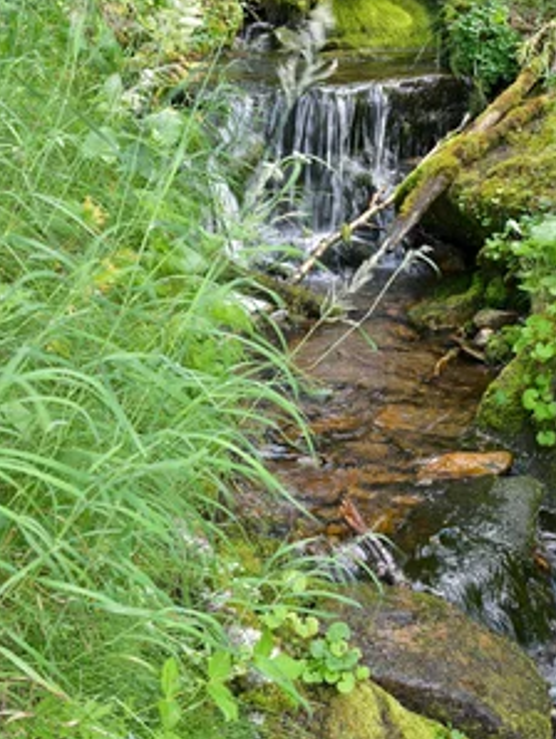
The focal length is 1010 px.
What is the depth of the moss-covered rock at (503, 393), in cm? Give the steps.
Endpoints: (512, 359), (512, 436)
True span ~ 35.9 cm
Apparent span = 436 - 359 = 77 px
Depth = focal length * true span / apparent span = 1010 * 35.9 / 77 = 470.9 cm
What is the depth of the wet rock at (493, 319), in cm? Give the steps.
Endpoints: (472, 319), (519, 318)
True span ~ 26.4 cm
Apparent span = sqrt((519 - 472)**2 + (319 - 318)**2) = 47 px
Depth = focal length * true span / apparent span = 1010 * 26.4 / 47 = 567.3 cm
